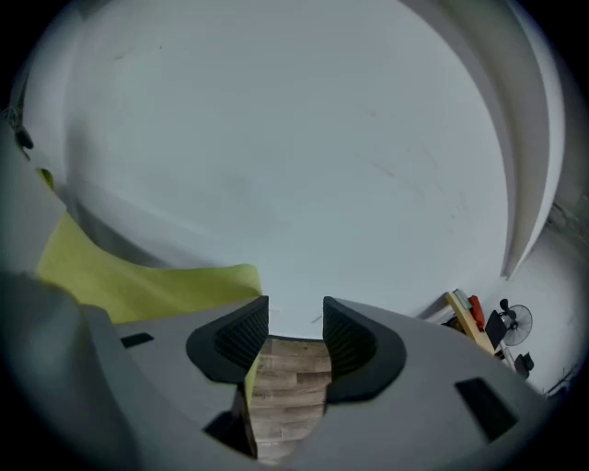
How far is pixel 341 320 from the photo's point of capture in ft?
0.228

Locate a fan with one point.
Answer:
(514, 321)

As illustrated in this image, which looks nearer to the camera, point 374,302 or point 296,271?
point 296,271

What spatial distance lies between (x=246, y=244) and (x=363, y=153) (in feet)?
0.978

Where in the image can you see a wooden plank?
[466, 317]

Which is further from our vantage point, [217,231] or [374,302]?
[374,302]

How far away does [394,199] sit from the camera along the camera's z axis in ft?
0.809

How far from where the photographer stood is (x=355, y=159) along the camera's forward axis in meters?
0.207

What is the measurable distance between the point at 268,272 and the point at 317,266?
0.439 feet

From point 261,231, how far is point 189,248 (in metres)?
0.214

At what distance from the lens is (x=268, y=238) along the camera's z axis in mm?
301

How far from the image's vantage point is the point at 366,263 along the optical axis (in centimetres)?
35.6

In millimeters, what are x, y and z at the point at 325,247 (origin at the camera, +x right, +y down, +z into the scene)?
(69, 34, 319)

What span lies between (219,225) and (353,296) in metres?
0.483

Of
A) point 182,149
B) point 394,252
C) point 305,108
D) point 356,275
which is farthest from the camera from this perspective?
point 356,275

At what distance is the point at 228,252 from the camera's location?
12.63 inches

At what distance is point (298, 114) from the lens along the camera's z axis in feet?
0.554

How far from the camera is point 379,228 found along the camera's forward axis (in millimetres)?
289

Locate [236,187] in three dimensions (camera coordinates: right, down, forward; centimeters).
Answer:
(-10.6, -8.4, 23.4)
